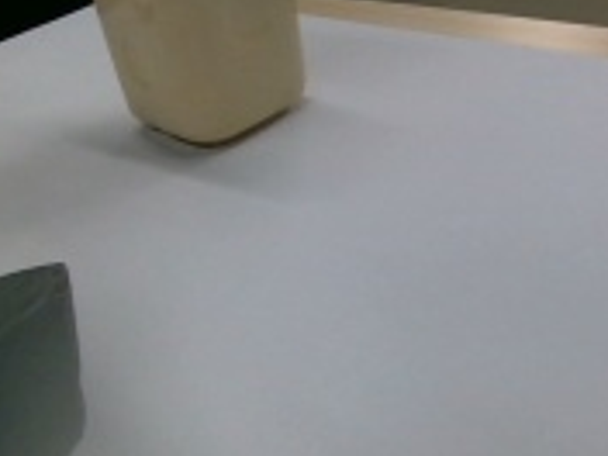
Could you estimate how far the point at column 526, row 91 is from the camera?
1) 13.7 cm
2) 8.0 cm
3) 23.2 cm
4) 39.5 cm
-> 4)
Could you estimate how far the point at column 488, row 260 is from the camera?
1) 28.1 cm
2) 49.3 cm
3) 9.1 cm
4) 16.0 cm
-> 1)
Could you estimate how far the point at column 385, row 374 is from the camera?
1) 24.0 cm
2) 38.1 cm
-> 1)
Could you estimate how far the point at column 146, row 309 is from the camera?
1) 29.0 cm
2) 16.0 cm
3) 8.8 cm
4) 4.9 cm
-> 1)
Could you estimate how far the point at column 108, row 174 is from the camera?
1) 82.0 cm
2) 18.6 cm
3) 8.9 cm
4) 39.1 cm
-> 4)
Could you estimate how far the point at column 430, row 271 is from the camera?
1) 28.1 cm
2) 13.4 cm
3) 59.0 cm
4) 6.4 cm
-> 1)
